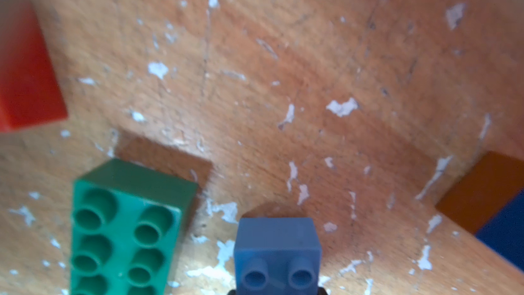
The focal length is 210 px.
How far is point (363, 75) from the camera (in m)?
0.07
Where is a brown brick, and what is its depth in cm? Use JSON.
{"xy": [486, 187], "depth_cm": 8.5}
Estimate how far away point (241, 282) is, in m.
0.08
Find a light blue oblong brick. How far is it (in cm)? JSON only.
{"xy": [277, 289], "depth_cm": 8.0}
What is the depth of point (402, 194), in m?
0.10
